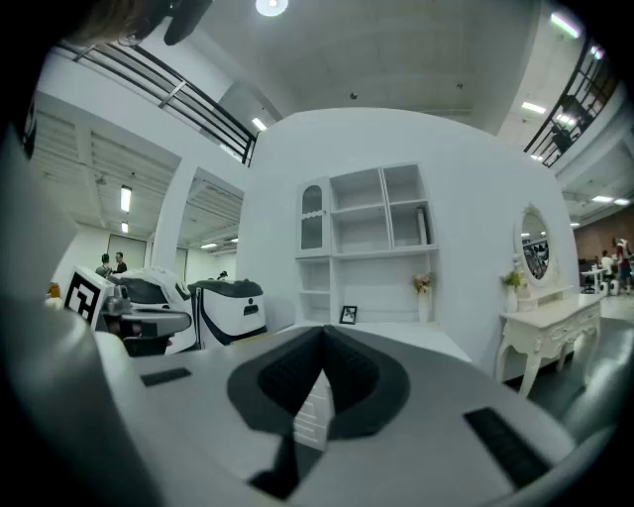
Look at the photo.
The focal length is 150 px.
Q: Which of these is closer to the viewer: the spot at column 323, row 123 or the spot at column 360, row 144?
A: the spot at column 360, row 144
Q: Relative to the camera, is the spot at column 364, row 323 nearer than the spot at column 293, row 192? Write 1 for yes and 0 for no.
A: 1
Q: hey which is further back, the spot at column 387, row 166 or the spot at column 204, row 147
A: The spot at column 204, row 147 lies farther out.
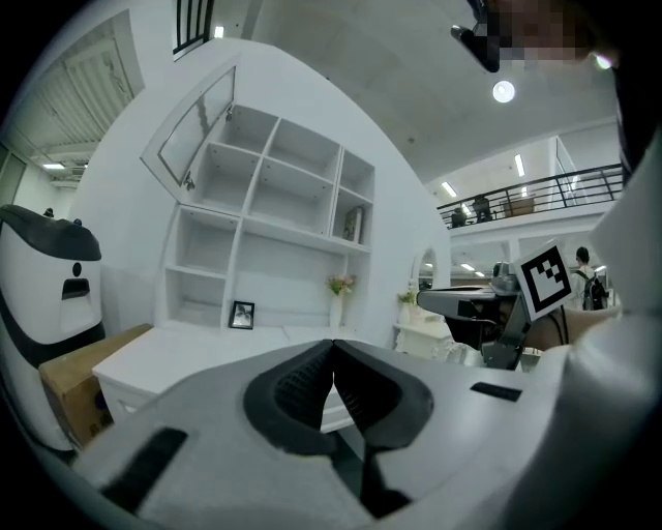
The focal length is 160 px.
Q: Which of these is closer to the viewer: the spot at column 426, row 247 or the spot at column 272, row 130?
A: the spot at column 272, row 130
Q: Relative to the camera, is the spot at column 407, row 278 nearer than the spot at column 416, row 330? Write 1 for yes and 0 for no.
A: 0
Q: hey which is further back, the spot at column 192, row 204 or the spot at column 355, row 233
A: The spot at column 355, row 233 lies farther out.
